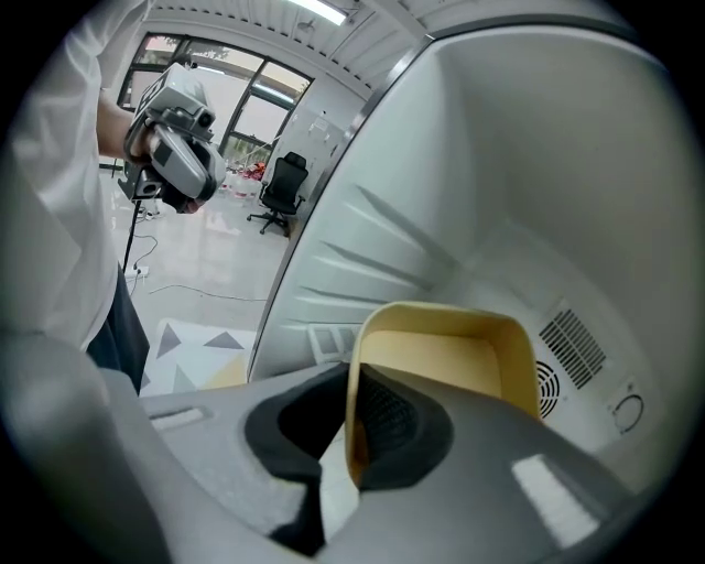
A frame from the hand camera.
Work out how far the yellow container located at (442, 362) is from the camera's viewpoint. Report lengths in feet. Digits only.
0.4
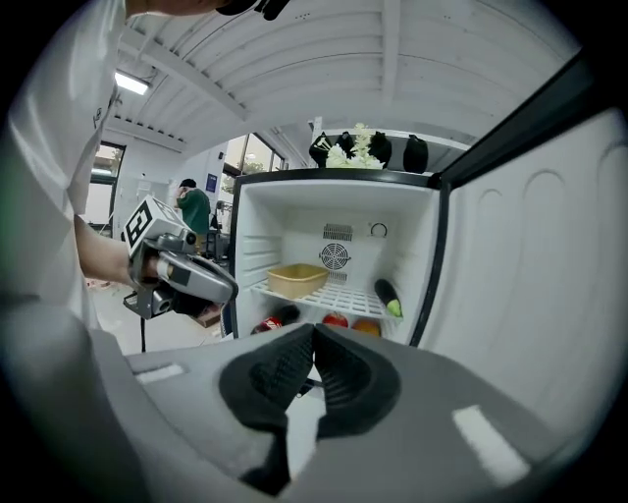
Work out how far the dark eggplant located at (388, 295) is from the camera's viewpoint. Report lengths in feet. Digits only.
1.0
